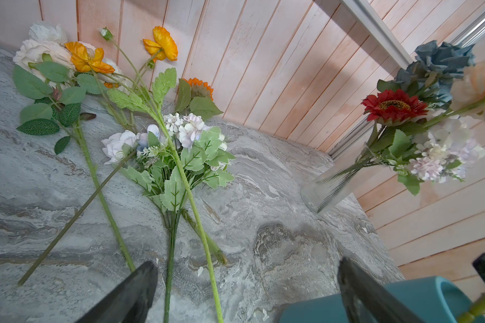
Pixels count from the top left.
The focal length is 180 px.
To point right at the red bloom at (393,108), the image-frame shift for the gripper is up.
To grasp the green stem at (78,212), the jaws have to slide left.
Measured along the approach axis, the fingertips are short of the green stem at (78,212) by 12 cm.
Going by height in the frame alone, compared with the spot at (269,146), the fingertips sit lower.
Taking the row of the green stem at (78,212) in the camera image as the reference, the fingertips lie below it.
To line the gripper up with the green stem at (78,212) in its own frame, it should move 20 cm to the left and 6 cm down.
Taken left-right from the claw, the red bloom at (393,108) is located 25 cm to the right.
